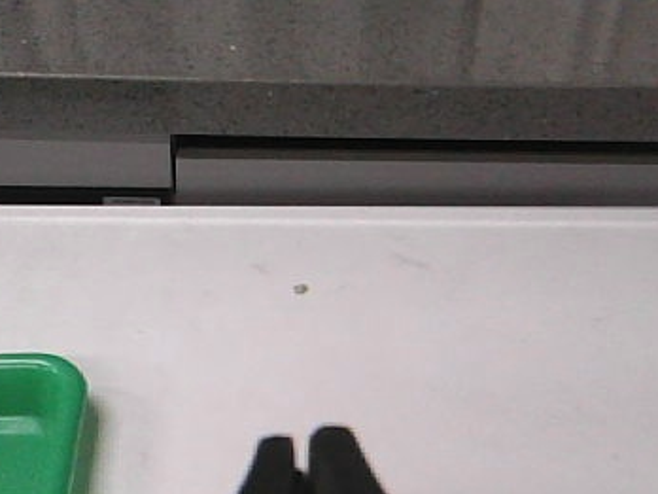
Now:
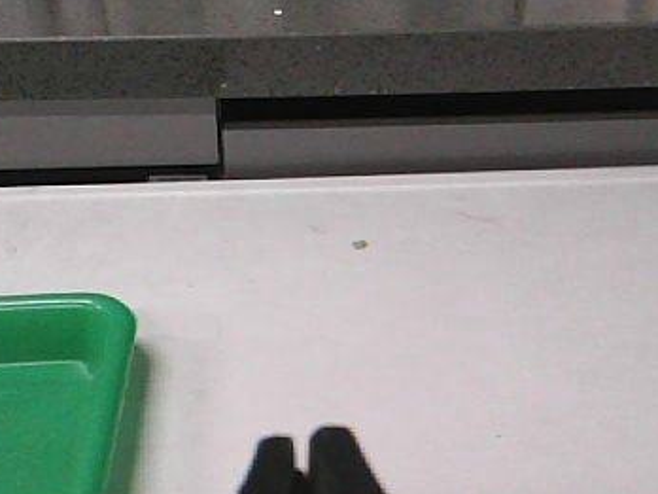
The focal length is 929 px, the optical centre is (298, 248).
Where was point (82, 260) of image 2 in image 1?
[37, 297]
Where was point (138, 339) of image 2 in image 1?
[89, 396]
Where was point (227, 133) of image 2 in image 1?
[181, 161]
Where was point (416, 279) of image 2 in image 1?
[350, 331]
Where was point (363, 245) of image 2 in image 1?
[304, 289]
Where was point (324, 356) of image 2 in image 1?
[260, 417]
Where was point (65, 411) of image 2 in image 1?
[19, 472]
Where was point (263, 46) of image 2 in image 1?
[217, 89]
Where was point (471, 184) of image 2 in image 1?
[410, 221]
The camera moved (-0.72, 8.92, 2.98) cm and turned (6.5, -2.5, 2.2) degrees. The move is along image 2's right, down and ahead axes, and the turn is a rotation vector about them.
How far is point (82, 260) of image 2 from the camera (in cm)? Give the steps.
Same point in image 1: (37, 297)
Lens distortion: small
Corrected for the turn = (37, 297) rotated by (-6.5, 2.5, -2.2) degrees = (81, 412)
Parallax in y = 412 − 260 = 152 px
Pixels from centre = 412 − 248 = 164 px
Depth = (focal length × move down − pixels from centre × move ahead) ÷ parallax = (929 × 8.92 − 164 × 2.98) ÷ 152 = (8286.68 − 488.72) ÷ 152 = 7797.96 ÷ 152 = 51.3 cm
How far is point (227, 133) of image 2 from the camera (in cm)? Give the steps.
Same point in image 1: (181, 161)
Lens distortion: small
Corrected for the turn = (181, 161) rotated by (-6.5, 2.5, -2.2) degrees = (221, 271)
Parallax in y = 271 − 133 = 138 px
Pixels from centre = 271 − 248 = 23 px
Depth = (focal length × move down − pixels from centre × move ahead) ÷ parallax = (929 × 8.92 − 23 × 2.98) ÷ 138 = (8286.68 − 68.54) ÷ 138 = 8218.14 ÷ 138 = 59.6 cm
